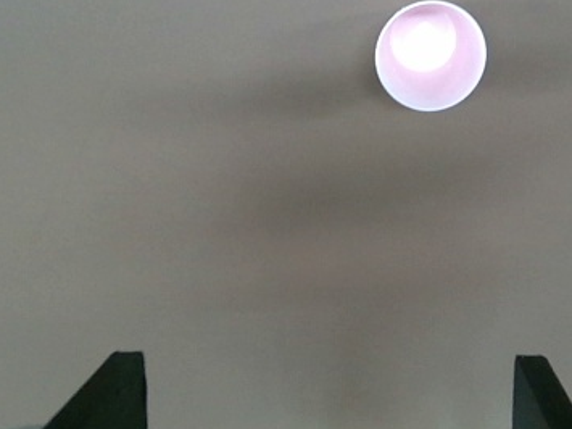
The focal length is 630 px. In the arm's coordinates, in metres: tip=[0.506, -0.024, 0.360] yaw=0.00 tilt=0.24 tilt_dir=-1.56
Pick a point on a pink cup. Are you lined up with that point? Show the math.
Pink cup: at (429, 57)
Spot straight below the gripper: (357, 64)
Error right in the image ≈ 0.059 m
Error up in the image ≈ 0.005 m
Image right, in the arm's axes = (cos(yaw), sin(yaw)) = (cos(0.00), sin(0.00)) = (1.000, 0.000)
Image up, in the arm's axes = (-sin(yaw), cos(yaw)) = (0.000, 1.000)
Move = error right × image right + error up × image up = 0.059 × (1.000, 0.000) + 0.005 × (0.000, 1.000) = (0.059, 0.005) m
Goal = tip + move = (0.506, -0.024) + (0.059, 0.005) = (0.565, -0.019) m
Length of the move = √(0.059² + 0.005²) = 0.059 m
Lined up (within 0.02 m)? 0.059 ≥ 0.02, so no
